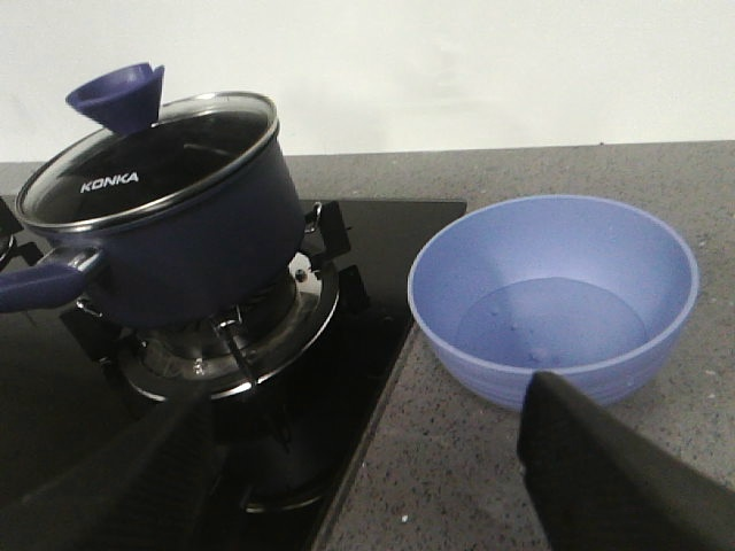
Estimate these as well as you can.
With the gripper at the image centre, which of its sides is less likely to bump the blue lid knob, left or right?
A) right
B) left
A) right

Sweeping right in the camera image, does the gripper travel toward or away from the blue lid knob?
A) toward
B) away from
B) away from

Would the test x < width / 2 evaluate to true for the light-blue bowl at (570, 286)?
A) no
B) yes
A) no

